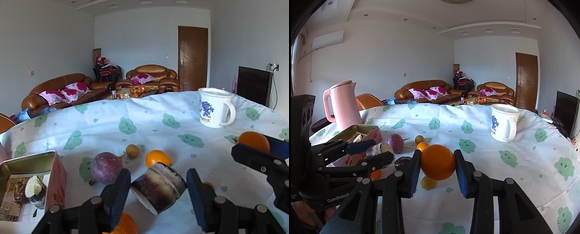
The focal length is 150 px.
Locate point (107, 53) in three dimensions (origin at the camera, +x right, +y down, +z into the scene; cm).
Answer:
(-118.8, -200.5, 418.7)

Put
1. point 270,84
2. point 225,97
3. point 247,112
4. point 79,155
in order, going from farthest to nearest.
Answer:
point 270,84 > point 247,112 > point 225,97 > point 79,155

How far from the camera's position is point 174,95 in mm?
464

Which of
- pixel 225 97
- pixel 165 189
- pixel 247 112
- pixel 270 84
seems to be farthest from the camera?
pixel 270 84

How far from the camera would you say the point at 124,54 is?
412.3 centimetres

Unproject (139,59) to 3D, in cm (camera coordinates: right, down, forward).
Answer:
(-17.4, -172.6, 410.9)

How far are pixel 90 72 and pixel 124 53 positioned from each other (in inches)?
45.21

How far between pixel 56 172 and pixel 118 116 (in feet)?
0.79

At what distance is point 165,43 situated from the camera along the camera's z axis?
384.9 centimetres

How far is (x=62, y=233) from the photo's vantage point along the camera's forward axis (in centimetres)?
4.7

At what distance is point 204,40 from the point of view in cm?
362.5

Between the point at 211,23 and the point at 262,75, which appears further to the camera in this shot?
the point at 211,23

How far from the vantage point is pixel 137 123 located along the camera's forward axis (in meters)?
0.40

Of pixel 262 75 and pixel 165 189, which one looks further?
pixel 262 75

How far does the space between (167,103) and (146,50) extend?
159.32 inches

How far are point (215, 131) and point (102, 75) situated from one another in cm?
396.1

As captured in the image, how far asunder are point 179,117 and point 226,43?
315.8 centimetres

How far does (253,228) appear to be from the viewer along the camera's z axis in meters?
0.04

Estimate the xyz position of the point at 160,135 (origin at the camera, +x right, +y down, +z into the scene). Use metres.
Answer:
(0.036, 0.044, 0.333)

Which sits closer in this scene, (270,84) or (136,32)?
(270,84)

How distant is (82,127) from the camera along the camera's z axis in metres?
0.36

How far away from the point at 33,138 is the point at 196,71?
4.36 metres

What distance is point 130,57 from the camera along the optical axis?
4.12 m
